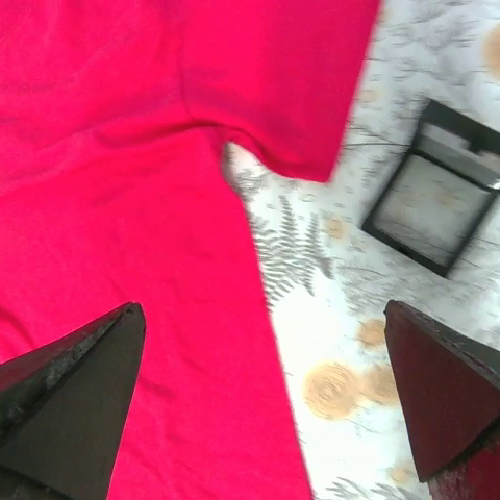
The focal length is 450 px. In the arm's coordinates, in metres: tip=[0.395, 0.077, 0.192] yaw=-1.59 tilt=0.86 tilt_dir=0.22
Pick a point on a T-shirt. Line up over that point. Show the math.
T-shirt: at (29, 203)
Spot straight below the gripper: (335, 267)
Error right in the picture ≈ -0.264 m
Error up in the picture ≈ 0.054 m
Picture right, in the arm's axes = (cos(yaw), sin(yaw)) = (cos(-1.59), sin(-1.59)) = (-0.019, -1.000)
Picture up, in the arm's axes = (-sin(yaw), cos(yaw)) = (1.000, -0.019)
Move = error right × picture right + error up × picture up = -0.264 × (-0.019, -1.000) + 0.054 × (1.000, -0.019) = (0.059, 0.263) m
Target = tip + move = (0.395, 0.077) + (0.059, 0.263) = (0.454, 0.340) m
Distance to move = √(0.059² + 0.263²) = 0.270 m
Already lined up (within 0.02 m)? 0.270 ≥ 0.02, so no
